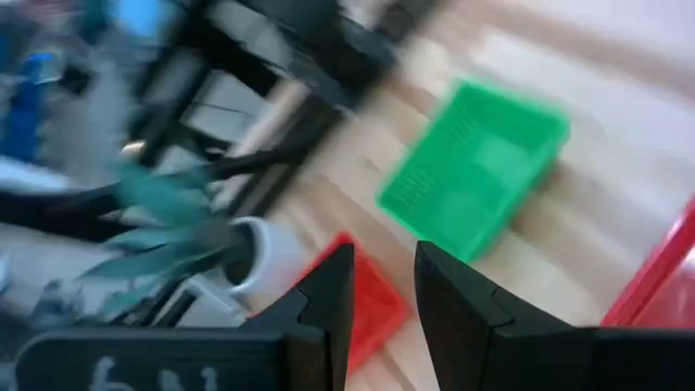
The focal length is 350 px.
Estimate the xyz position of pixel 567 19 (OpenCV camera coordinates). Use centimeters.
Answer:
(23.9, -19.5, 38.2)

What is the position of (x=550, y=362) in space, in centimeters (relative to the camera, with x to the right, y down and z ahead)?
(2.5, 2.1, 4.4)

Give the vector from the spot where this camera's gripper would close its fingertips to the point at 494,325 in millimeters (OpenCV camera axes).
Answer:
(14, 3, -50)

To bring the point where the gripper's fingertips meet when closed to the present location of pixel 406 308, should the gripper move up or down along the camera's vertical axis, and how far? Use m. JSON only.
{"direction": "down", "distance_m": 0.103}

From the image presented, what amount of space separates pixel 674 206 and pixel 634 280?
2.95 inches

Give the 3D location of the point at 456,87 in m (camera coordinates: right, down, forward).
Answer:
(0.112, -0.115, 0.365)

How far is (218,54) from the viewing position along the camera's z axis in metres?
0.833

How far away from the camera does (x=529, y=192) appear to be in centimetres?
34.7

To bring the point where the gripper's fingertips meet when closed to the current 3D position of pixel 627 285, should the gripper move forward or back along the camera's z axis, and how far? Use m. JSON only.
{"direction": "forward", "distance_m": 0.173}

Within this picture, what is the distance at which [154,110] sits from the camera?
783 millimetres

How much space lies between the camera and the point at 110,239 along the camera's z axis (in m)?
0.422

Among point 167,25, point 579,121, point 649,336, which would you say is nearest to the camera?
point 649,336

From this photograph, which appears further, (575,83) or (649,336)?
(575,83)

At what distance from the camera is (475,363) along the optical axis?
0.211 feet

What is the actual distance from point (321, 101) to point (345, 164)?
11.8 cm

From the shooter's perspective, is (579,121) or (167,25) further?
(167,25)

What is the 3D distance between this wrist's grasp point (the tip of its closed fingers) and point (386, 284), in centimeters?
30.1

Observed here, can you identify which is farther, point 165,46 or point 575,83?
point 165,46

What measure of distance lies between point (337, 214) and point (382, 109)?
0.530 feet

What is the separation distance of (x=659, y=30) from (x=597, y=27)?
51 mm

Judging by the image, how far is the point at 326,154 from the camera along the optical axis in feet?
1.753

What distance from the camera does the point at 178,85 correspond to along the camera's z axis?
78.3 centimetres

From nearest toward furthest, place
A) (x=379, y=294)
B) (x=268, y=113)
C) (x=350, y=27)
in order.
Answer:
(x=379, y=294) → (x=350, y=27) → (x=268, y=113)

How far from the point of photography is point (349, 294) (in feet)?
0.266

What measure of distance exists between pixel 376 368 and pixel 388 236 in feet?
0.485

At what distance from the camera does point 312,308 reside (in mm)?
64

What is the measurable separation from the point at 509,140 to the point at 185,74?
71.1cm
